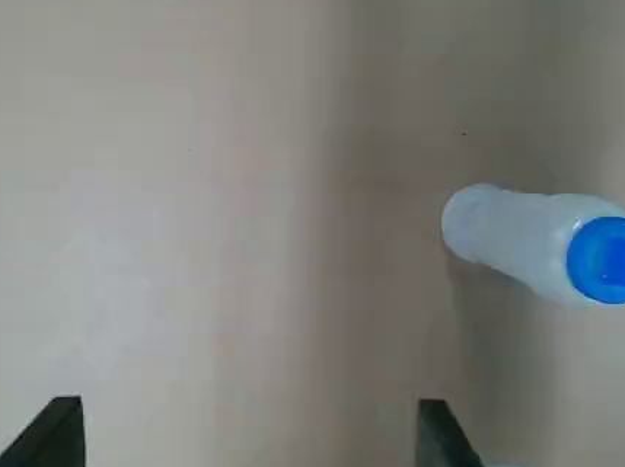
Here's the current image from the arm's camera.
Q: relative position of the blue-capped bottle located at (577, 249) wrt fingertips in gripper coords
[cm]
A: right by 21.4 cm, up by 0.2 cm, forward by 25.1 cm
Q: The blue cap located at (616, 261) is how far from the camera, in cm?
A: 38.5 cm
Q: how much do we shift the wrist sideways to center the fingers on the blue cap located at (616, 261)
[cm]
A: right by 23.3 cm
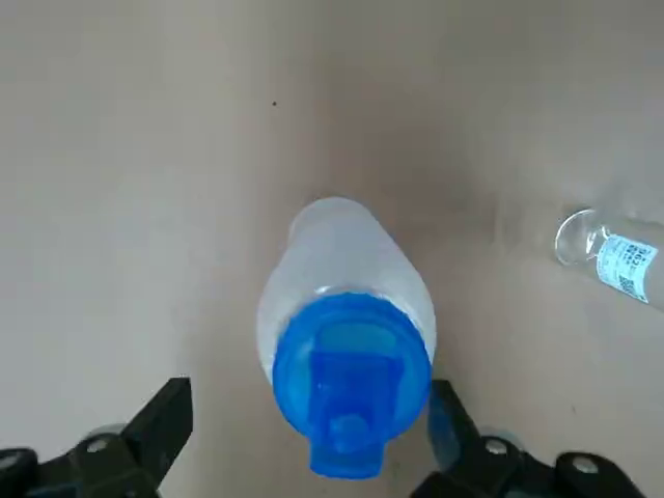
Q: relative position of the blue cap located at (351, 372) wrt fingertips in gripper coords
[cm]
A: right by 1.4 cm, up by 1.8 cm, back by 2.9 cm
Q: The blue-capped bottle located at (347, 321) is how far from the camera, in cm?
A: 13.1 cm
Q: how much do we shift the wrist sideways to center the fingers on the blue-capped bottle located at (347, 321)
[cm]
A: right by 1.3 cm
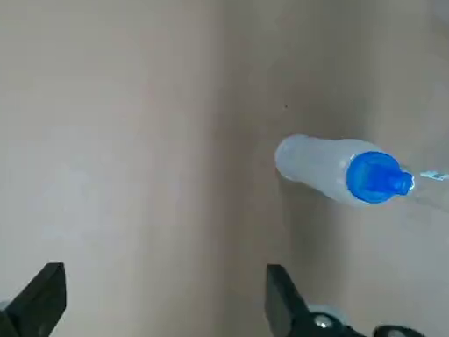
Q: The blue cap located at (375, 178) is how far from the camera, in cm?
A: 39.2 cm
Q: how much do we shift the wrist sideways to center the fingers on the blue cap located at (375, 178)
[cm]
A: right by 22.4 cm
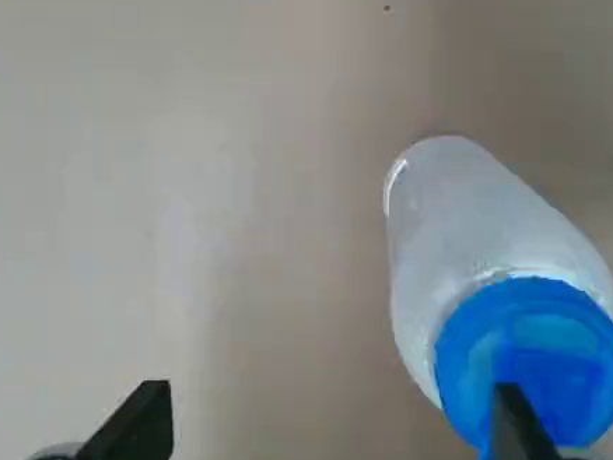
Q: The blue-capped bottle located at (505, 297) is how far from the camera, in cm?
A: 15.2 cm
Q: how much do we shift the wrist sideways to center the fingers on the blue-capped bottle located at (505, 297)
[cm]
A: right by 4.8 cm
